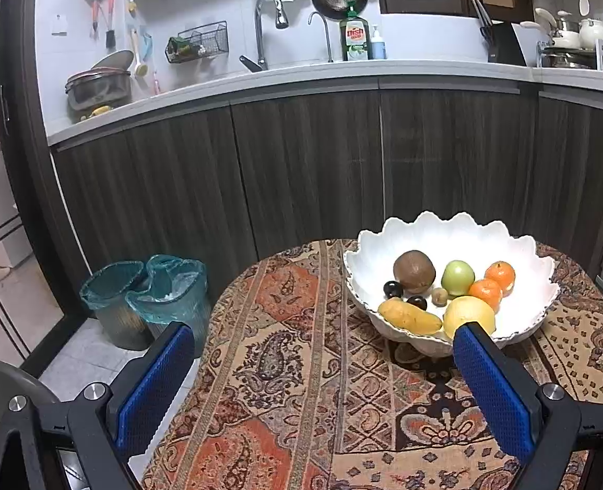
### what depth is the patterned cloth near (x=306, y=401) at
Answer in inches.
12 inches

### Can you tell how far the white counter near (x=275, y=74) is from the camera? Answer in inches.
29 inches

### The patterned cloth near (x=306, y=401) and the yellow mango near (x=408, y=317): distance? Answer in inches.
5 inches

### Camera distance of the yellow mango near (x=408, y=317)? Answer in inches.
13 inches

